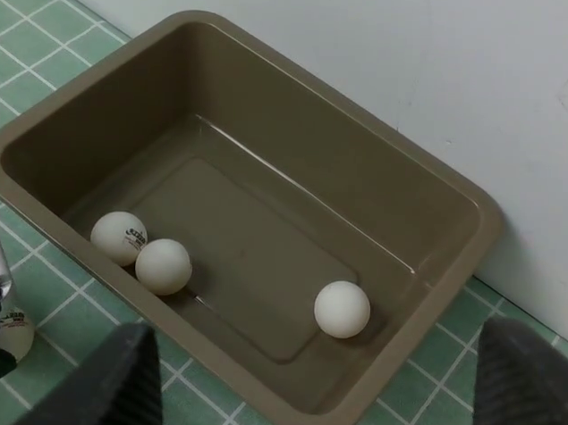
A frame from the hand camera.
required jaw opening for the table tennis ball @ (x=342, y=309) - 0.04 metres
